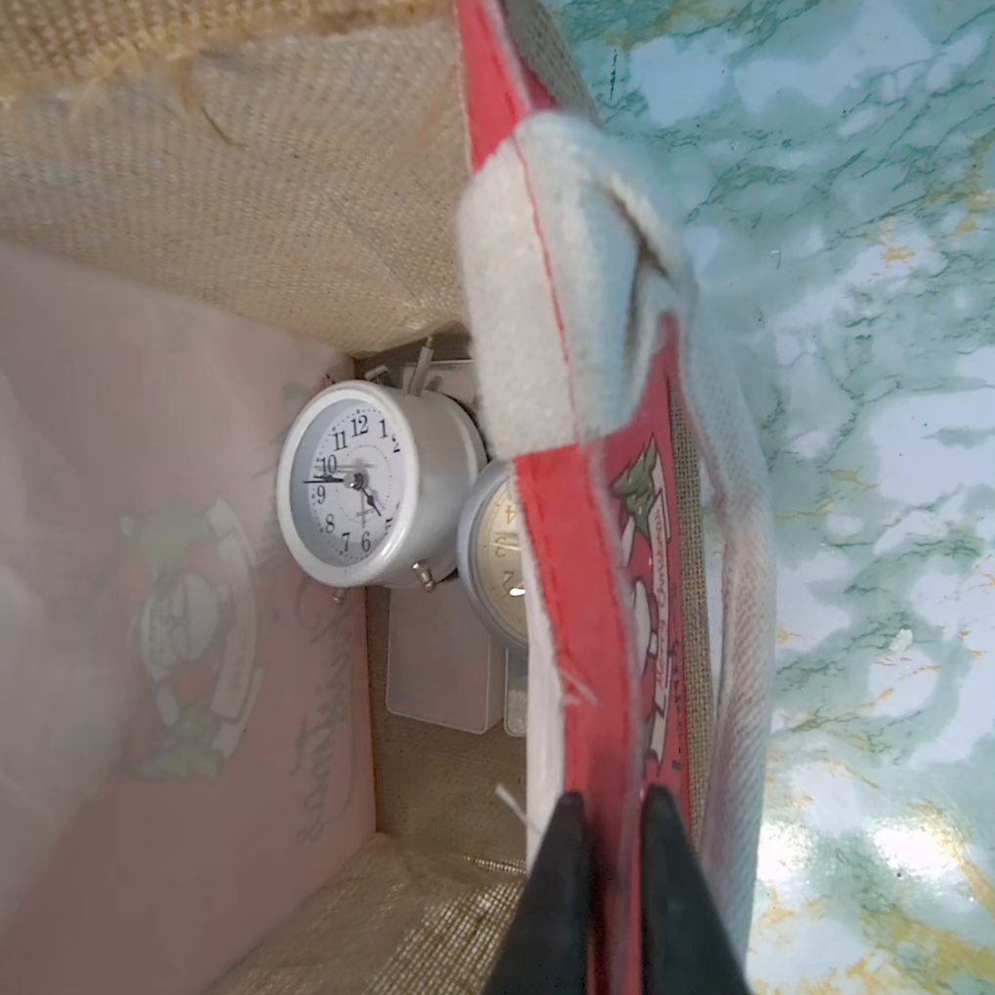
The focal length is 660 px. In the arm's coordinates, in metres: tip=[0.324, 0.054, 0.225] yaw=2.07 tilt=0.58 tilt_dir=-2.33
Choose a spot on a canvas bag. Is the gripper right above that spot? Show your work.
Canvas bag: pixel (167, 87)
Going straight down, the gripper lands at: (683, 616)
Error right in the picture ≈ -0.081 m
Error up in the picture ≈ 0.115 m
Picture right, in the arm's axes = (cos(yaw), sin(yaw)) = (cos(2.07), sin(2.07)) = (-0.479, 0.878)
Picture up, in the arm's axes = (-sin(yaw), cos(yaw)) = (-0.878, -0.479)
Move = error right · picture right + error up · picture up = -0.081 · (-0.479, 0.878) + 0.115 · (-0.878, -0.479) = (-0.062, -0.126) m
New position = tip + move = (0.324, 0.054) + (-0.062, -0.126) = (0.262, -0.072) m
Length of the move = √((-0.062)² + (-0.126)²) = 0.140 m
Lined up (within 0.02 m)? 0.140 ≥ 0.02, so no
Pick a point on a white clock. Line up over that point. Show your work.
White clock: pixel (383, 451)
Going straight down, the gripper lands at: (683, 616)
Error right in the picture ≈ -0.111 m
Error up in the picture ≈ 0.065 m
Picture right, in the arm's axes = (cos(yaw), sin(yaw)) = (cos(2.07), sin(2.07)) = (-0.479, 0.878)
Picture up, in the arm's axes = (-sin(yaw), cos(yaw)) = (-0.878, -0.479)
Move = error right · picture right + error up · picture up = -0.111 · (-0.479, 0.878) + 0.065 · (-0.878, -0.479) = (-0.004, -0.129) m
New position = tip + move = (0.324, 0.054) + (-0.004, -0.129) = (0.320, -0.075) m
Length of the move = √((-0.004)² + (-0.129)²) = 0.129 m
Lined up already (within 0.02 m)? 0.129 ≥ 0.02, so no
